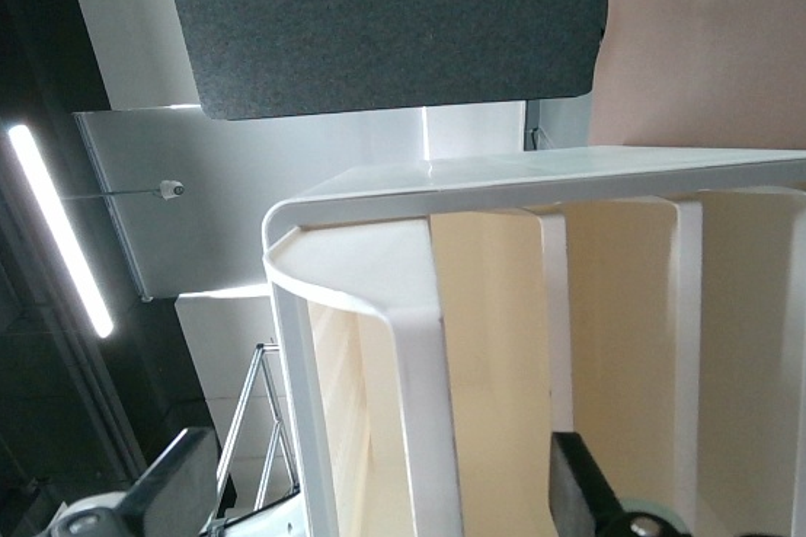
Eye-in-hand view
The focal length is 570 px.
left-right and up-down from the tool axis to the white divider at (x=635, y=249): 127 millimetres to the right; 49 millimetres up.
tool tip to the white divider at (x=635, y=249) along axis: 143 millimetres.
